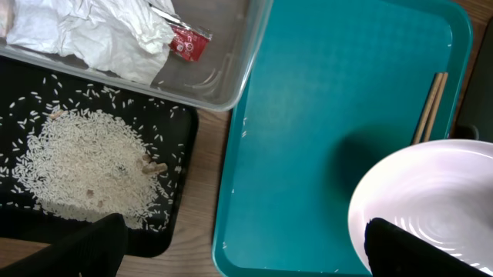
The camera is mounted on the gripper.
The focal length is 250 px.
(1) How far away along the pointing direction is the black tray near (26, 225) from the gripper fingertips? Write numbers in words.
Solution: six inches
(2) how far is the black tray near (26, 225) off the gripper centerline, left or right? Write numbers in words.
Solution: left ten inches
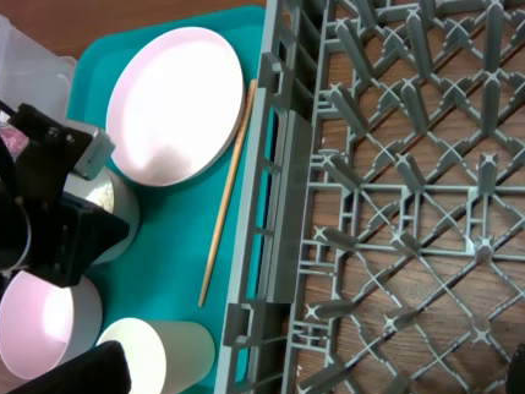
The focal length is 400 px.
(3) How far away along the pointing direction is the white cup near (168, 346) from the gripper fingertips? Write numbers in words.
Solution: seven inches
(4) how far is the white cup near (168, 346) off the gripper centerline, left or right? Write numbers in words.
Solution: left five inches
